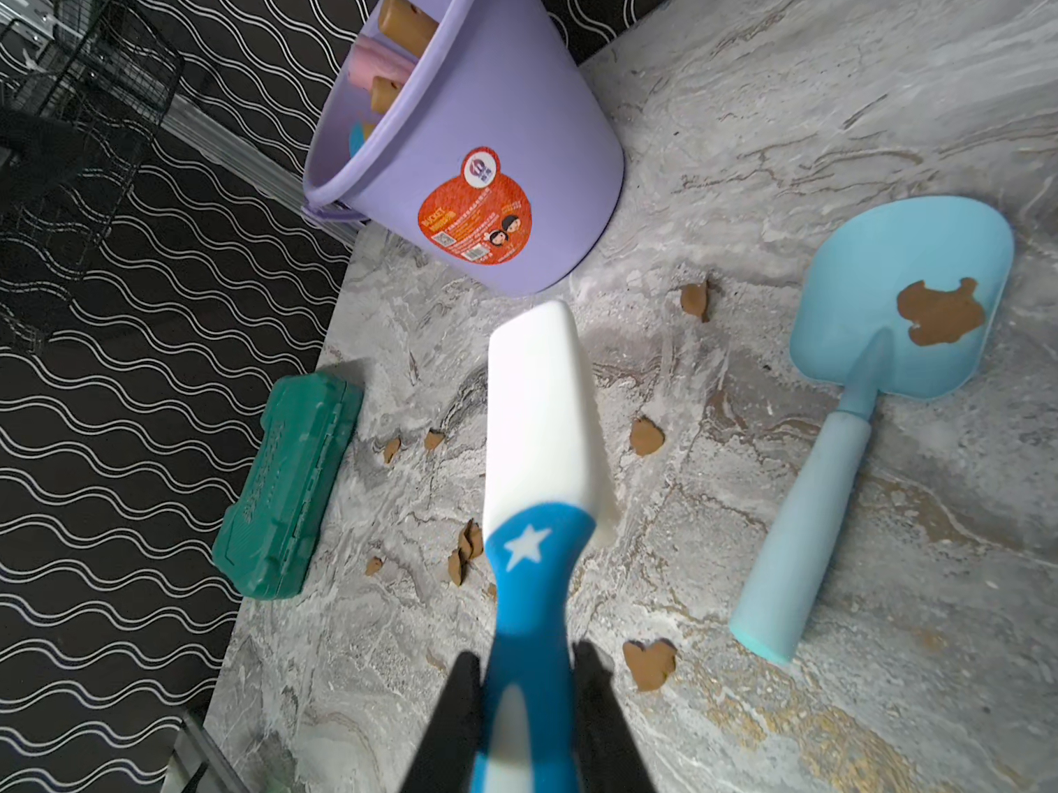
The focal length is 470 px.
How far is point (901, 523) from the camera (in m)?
0.195
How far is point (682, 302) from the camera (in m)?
0.299
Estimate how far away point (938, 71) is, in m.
0.243
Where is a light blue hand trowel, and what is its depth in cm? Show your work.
Pixel: (906, 276)
Edges: (774, 662), (934, 197)
Apparent size = √((934 − 774)² + (662 − 197)²) = 492 px
True size ≈ 20.6 cm
Distance = focal length × true size / apparent size = 470 × 20.6 / 492 = 19.7 cm
